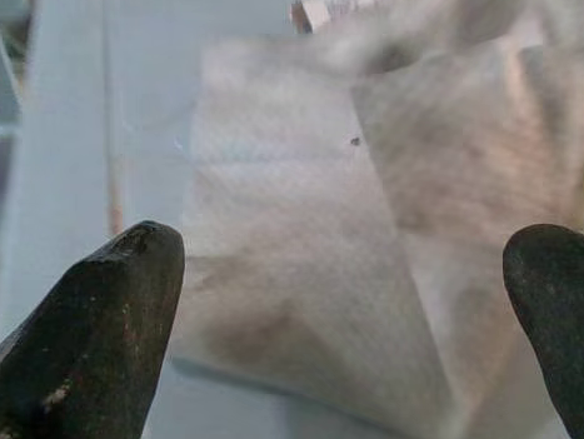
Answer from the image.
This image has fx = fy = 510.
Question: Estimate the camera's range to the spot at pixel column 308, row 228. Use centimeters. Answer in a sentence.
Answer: The estimated depth of the spot at pixel column 308, row 228 from the camera is 14.1 centimeters.

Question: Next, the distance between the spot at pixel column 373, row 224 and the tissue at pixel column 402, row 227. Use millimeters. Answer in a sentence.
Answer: A straight line from the spot at pixel column 373, row 224 to the tissue at pixel column 402, row 227 would be 9 millimeters long.

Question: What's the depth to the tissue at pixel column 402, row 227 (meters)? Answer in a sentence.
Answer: The z-distance from the camera to the tissue at pixel column 402, row 227 is 0.132 meters.

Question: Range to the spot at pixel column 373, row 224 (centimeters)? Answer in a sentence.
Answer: Measured from the camera, the spot at pixel column 373, row 224 is 13.8 centimeters away.

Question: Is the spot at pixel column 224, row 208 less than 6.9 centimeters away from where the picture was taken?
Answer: No.

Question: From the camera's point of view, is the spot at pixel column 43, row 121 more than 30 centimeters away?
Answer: No.

